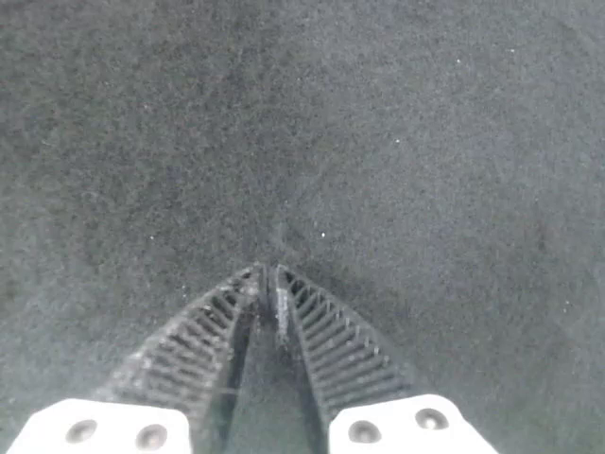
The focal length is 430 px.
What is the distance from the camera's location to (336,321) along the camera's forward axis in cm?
10.5

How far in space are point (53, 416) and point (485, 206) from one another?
0.481 feet

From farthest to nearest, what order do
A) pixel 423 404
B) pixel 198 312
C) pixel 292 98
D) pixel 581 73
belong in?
pixel 581 73, pixel 292 98, pixel 198 312, pixel 423 404

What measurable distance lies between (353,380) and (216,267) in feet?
0.22

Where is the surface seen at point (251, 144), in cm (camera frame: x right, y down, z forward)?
(-1.6, -2.7, 15.0)

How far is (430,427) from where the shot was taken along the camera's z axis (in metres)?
0.08

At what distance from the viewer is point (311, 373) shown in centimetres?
9.1

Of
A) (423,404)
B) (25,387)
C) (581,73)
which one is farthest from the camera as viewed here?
(581,73)

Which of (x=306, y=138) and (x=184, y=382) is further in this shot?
(x=306, y=138)

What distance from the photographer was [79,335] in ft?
0.43

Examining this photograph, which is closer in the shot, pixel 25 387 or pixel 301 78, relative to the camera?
pixel 25 387

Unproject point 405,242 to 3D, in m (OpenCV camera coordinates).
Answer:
(0.038, 0.008, 0.153)

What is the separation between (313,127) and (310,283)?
62 millimetres

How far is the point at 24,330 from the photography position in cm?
13.0

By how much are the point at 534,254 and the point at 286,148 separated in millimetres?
100

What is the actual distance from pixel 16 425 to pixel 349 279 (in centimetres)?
11.2

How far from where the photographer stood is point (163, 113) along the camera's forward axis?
0.15 metres

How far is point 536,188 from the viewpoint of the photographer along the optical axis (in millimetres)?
166

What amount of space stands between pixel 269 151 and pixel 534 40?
122mm

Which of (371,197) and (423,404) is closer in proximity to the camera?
(423,404)

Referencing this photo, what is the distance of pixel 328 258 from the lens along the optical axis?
14.8cm

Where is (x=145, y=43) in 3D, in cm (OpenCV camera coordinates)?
(-5.3, -6.1, 14.9)

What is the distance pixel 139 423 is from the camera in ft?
0.24
